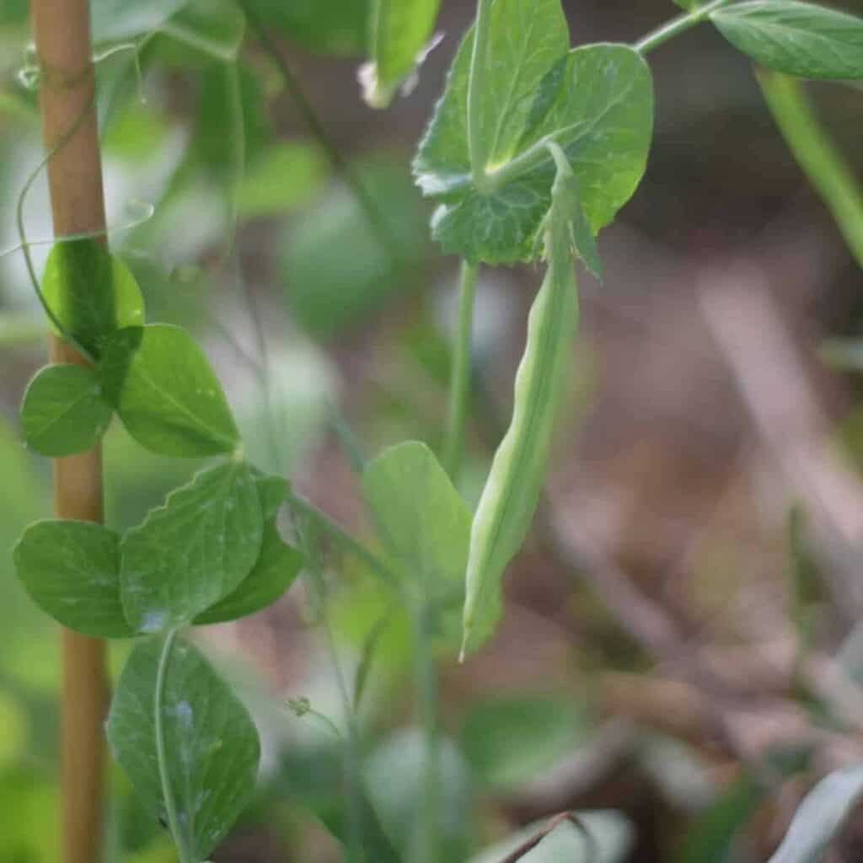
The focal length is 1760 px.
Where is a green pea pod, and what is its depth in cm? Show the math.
Pixel: (527, 425)
Edges: (475, 649), (565, 163)
Span in pixels = √((565 - 475)² + (649 - 163)²) = 494 px
Physical span ≈ 7.7 cm
Depth = focal length · physical span / span in pixels = 1760 · 7.7 / 494 = 27.4 cm
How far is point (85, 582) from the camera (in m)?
0.295
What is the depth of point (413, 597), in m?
0.324
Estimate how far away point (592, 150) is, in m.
0.289
